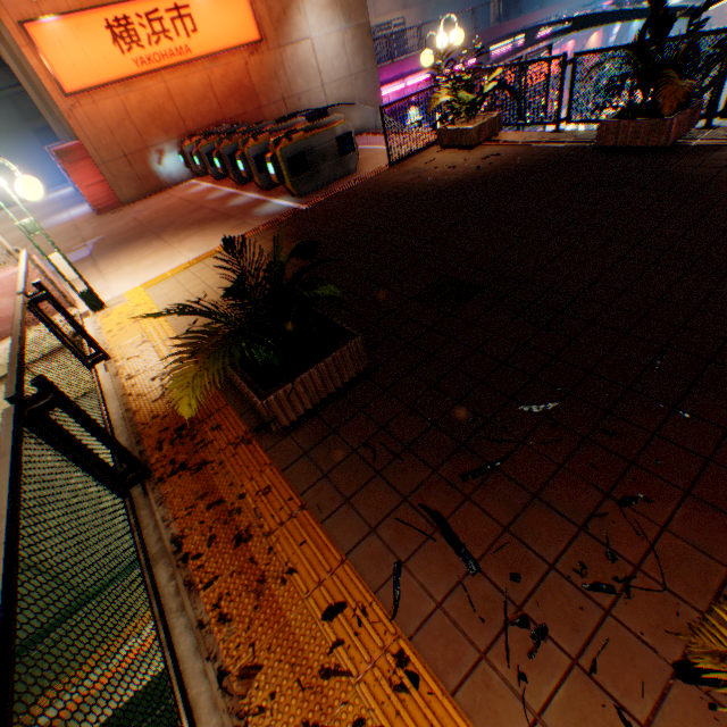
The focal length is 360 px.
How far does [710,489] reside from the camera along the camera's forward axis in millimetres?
2090

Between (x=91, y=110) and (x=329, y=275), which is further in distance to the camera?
(x=91, y=110)

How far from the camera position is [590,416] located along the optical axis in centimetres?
261

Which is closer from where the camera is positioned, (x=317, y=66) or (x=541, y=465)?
(x=541, y=465)

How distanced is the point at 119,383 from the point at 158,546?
243 centimetres

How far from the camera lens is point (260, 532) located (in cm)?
253

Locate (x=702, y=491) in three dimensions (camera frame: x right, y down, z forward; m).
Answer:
(1.95, 0.73, 2.09)

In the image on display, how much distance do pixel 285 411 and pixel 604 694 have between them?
247 cm

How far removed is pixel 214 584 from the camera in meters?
2.34

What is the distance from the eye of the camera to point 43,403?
241 cm

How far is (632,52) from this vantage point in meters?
5.34

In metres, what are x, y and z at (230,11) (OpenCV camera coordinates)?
(-4.45, -11.73, 12.12)

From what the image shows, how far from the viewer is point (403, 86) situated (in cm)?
2158

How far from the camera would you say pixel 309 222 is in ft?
23.2

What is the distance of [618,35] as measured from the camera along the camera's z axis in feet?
100

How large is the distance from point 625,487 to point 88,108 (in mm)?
15956

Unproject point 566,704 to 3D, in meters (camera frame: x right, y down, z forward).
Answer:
(0.89, 1.50, 1.60)

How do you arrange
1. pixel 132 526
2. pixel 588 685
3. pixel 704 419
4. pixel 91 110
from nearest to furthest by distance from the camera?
pixel 588 685, pixel 704 419, pixel 132 526, pixel 91 110

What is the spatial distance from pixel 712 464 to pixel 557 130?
786 cm

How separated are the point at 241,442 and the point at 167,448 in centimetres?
77

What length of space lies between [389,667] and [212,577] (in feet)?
4.08

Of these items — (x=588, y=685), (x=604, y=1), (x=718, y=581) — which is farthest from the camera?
(x=604, y=1)
